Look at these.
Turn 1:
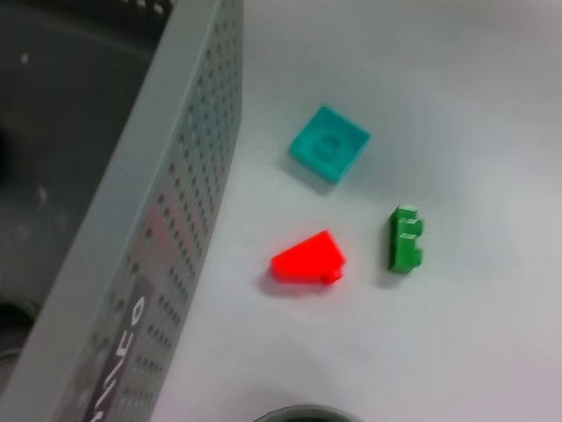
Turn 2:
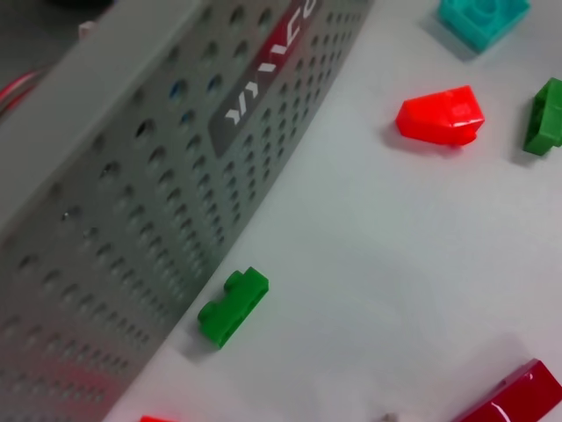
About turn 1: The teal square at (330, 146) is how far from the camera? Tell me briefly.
About 283 mm.
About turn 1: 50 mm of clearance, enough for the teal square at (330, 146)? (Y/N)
Y.
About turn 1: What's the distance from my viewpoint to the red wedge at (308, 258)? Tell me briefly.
I'd estimate 255 mm.
